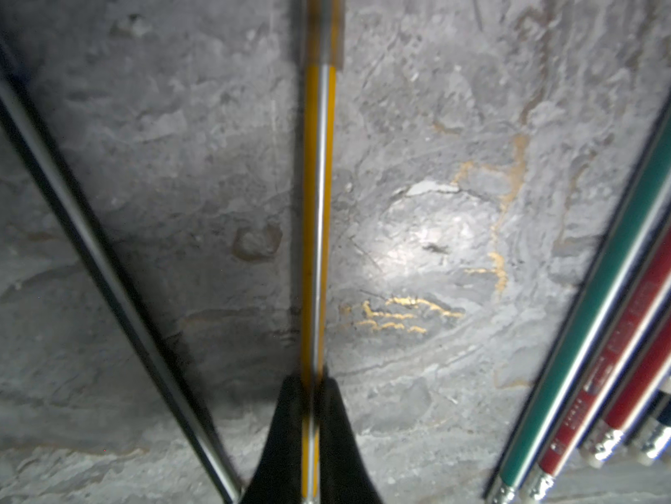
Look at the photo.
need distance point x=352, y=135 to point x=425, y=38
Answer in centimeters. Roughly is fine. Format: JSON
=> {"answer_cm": 3}
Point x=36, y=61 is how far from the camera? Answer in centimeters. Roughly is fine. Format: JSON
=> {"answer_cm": 6}
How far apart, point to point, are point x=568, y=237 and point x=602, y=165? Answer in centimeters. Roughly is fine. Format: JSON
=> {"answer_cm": 2}
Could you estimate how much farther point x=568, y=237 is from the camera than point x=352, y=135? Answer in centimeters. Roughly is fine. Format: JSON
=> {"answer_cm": 2}
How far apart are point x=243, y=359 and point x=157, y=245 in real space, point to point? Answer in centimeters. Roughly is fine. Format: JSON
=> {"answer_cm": 4}
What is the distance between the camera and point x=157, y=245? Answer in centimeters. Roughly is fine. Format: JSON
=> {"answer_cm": 7}
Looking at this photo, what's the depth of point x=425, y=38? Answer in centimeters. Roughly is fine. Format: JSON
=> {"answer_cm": 7}
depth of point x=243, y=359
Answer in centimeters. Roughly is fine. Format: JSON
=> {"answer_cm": 9}
